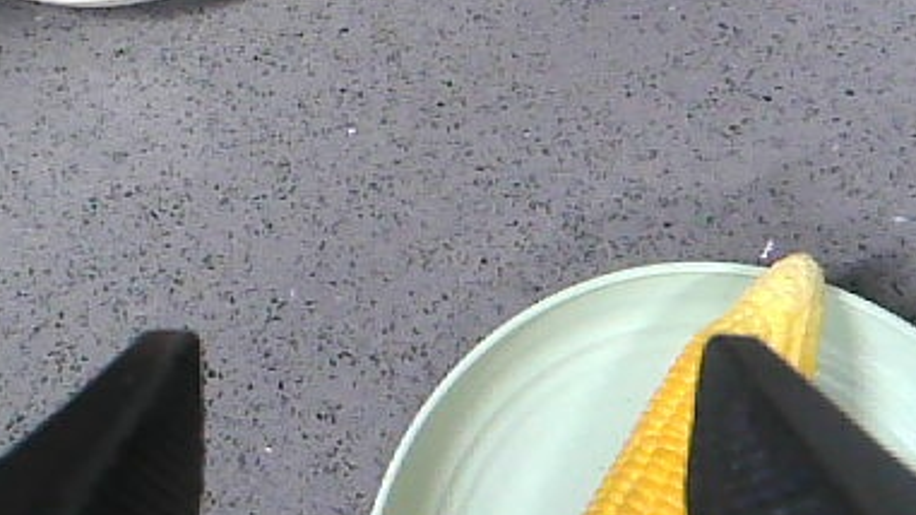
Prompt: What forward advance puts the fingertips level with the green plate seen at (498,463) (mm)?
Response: Ignoring sideways offset, the green plate seen at (498,463) is ahead of the fingertips along the gripper's pointing direction by 191 millimetres.

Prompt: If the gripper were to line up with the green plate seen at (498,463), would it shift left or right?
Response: Aligning the TCP with the green plate seen at (498,463) requires a shift to the right.

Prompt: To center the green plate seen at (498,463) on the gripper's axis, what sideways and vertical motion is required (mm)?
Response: To center the green plate seen at (498,463) on the tool axis, the gripper moves 15 millimetres to the right and 151 millimetres down.

